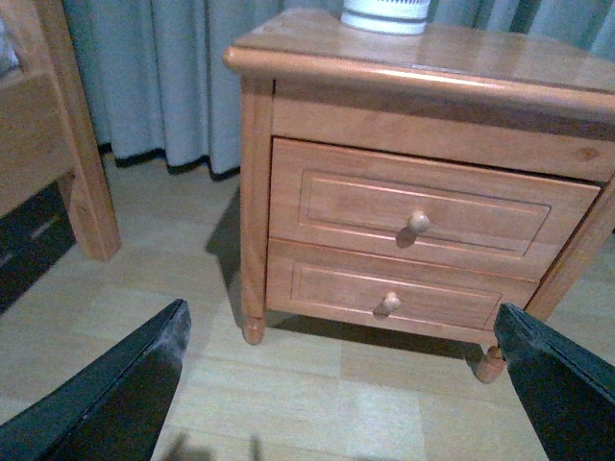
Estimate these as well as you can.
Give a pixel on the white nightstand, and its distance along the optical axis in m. Not in the image.
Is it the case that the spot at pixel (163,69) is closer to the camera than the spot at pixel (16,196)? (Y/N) N.
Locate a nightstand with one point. (260,192)
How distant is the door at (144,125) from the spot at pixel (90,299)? Not in this picture.
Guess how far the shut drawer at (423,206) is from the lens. Around 0.457 meters.
